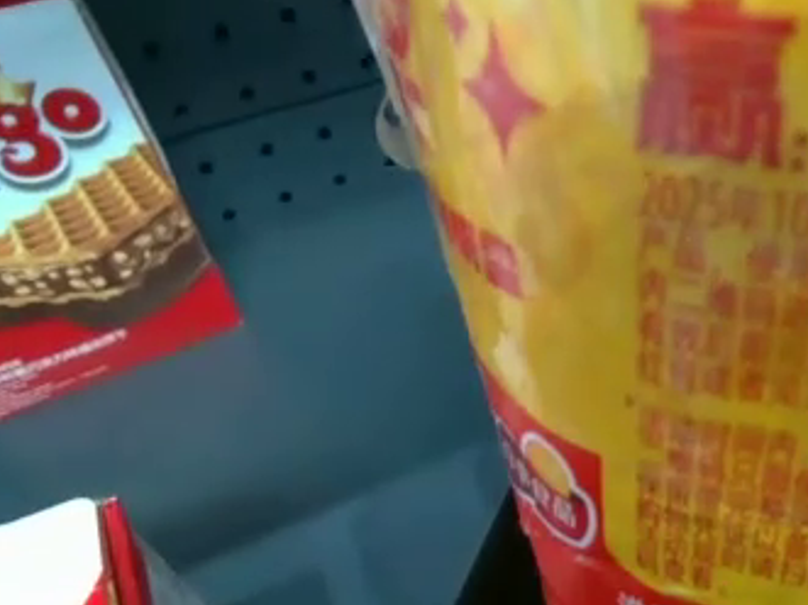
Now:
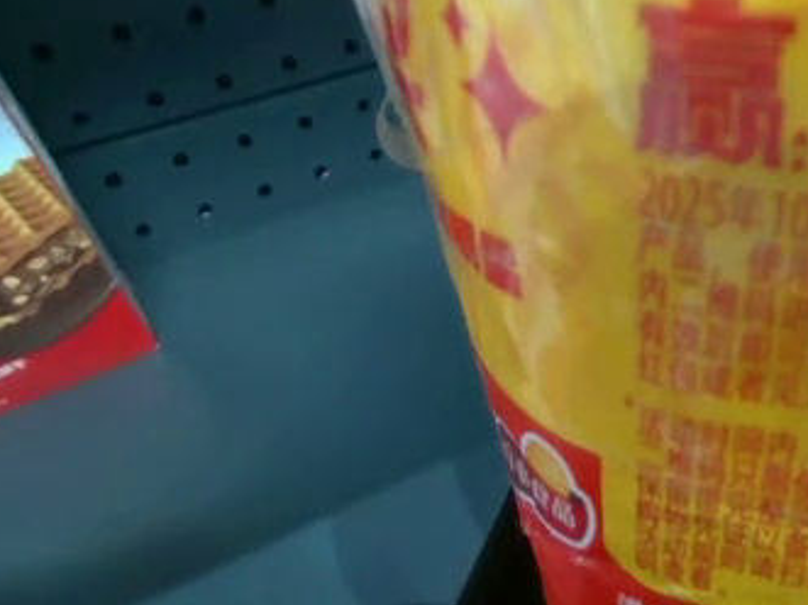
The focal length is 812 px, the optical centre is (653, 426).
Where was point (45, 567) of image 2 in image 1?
[140, 518]
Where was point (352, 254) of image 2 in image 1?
[418, 242]
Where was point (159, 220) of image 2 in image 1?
[244, 206]
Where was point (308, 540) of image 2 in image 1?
[377, 502]
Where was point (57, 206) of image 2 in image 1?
[163, 187]
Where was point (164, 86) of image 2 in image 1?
[256, 81]
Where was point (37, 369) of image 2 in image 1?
[135, 339]
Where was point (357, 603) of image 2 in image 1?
[422, 561]
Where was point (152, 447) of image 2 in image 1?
[235, 414]
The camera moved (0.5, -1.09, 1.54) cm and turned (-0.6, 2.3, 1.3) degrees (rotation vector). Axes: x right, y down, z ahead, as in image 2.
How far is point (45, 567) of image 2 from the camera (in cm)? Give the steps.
Match in image 1: (140, 518)
Lens distortion: too large to triangulate
Depth by eye ≈ 23.6 cm
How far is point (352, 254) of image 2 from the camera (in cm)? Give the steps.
Match in image 1: (418, 242)
Lens distortion: small
Corrected for the turn = (418, 242) rotated by (0.6, -2.3, -1.3) degrees = (377, 236)
Parallax in x = 377 - 352 = 25 px
Pixels from centre = 377 - 653 = -276 px
Depth = (focal length · move right - pixels from centre · move ahead) / parallax = (812 · 0.5 - (-276) · 1.54) / 25 = (406 - (-425.04)) / 25 = 831.04 / 25 = 33.2 cm
